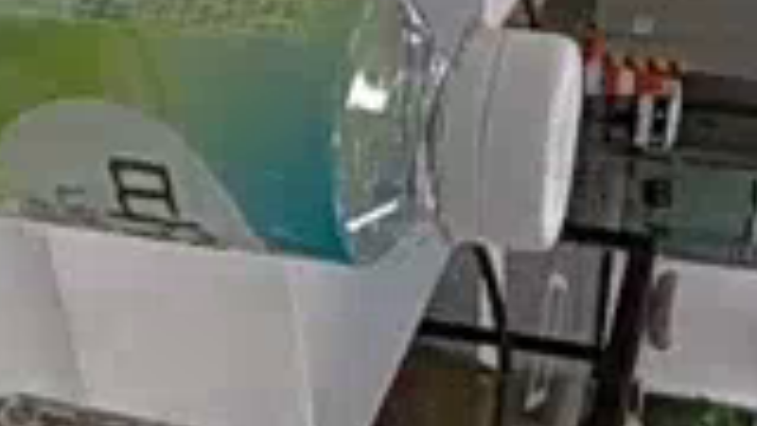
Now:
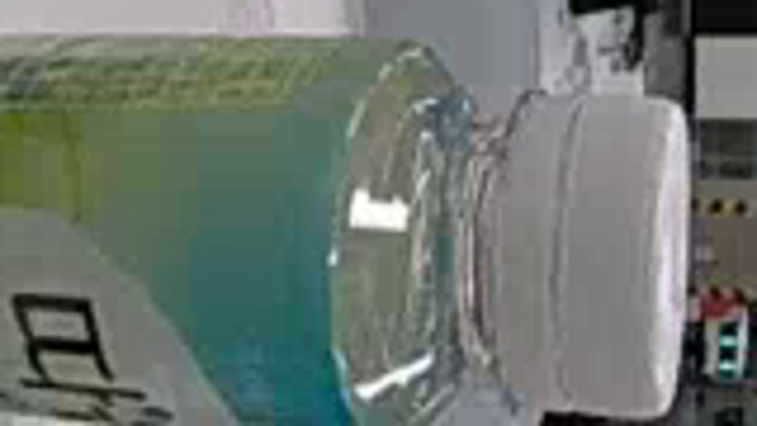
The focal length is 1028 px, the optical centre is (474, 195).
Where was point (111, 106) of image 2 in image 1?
[173, 29]
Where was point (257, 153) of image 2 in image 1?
[283, 73]
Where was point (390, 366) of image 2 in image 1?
[369, 208]
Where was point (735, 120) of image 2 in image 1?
out of view
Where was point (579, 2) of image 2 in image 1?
out of view
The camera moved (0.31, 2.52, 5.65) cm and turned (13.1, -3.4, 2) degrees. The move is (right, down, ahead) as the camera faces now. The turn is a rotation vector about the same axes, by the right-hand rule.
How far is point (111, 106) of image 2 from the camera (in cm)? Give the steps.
In image 1: (173, 29)
Lens distortion: small
Without the rotation = (173, 29) rotated by (-13.1, 3.4, -2) degrees = (239, 276)
Parallax in y = 276 − 106 = 170 px
Pixels from centre = 276 − 195 = 81 px
Depth = (focal length × move down − pixels from centre × move ahead) ÷ parallax = (1028 × 2.52 − 81 × 5.65) ÷ 170 = (2590.56 − 457.65) ÷ 170 = 2132.91 ÷ 170 = 12.5 cm
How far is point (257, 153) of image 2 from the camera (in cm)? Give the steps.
In image 1: (283, 73)
Lens distortion: small
Without the rotation = (283, 73) rotated by (-13.1, 3.4, -2) degrees = (346, 315)
Parallax in y = 315 − 153 = 162 px
Pixels from centre = 315 − 195 = 120 px
Depth = (focal length × move down − pixels from centre × move ahead) ÷ parallax = (1028 × 2.52 − 120 × 5.65) ÷ 162 = (2590.56 − 678) ÷ 162 = 1912.56 ÷ 162 = 11.8 cm
